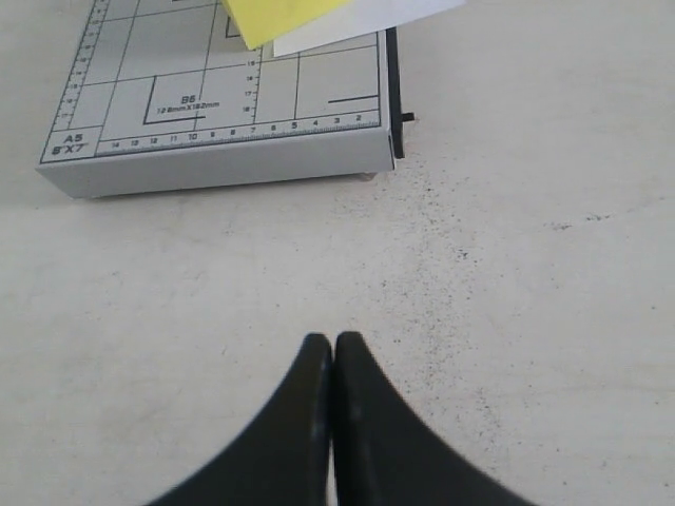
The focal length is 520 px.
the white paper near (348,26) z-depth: 10.5in
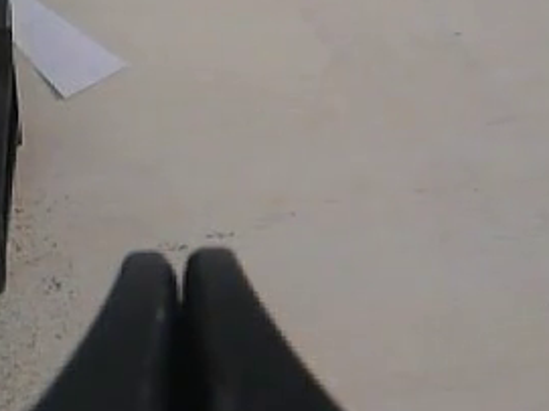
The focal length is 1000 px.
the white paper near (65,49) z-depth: 17.0in
